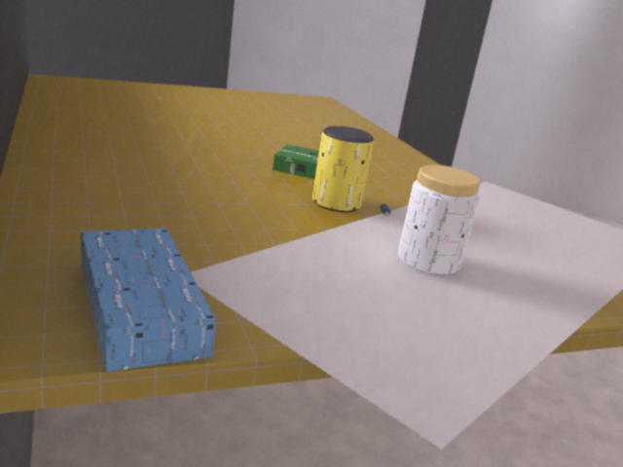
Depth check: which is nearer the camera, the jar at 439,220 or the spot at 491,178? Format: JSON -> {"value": "jar at 439,220"}
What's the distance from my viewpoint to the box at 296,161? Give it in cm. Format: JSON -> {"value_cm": 99.7}
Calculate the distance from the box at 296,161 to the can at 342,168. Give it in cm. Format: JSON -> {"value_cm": 16.5}
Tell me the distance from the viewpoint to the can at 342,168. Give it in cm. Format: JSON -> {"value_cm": 84.9}
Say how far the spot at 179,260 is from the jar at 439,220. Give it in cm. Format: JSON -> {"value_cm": 29.7}
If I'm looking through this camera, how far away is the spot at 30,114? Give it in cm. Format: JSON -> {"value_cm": 110.8}
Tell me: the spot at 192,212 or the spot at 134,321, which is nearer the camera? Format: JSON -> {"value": "spot at 134,321"}
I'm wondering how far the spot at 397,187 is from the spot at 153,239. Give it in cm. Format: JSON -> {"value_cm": 51.6}
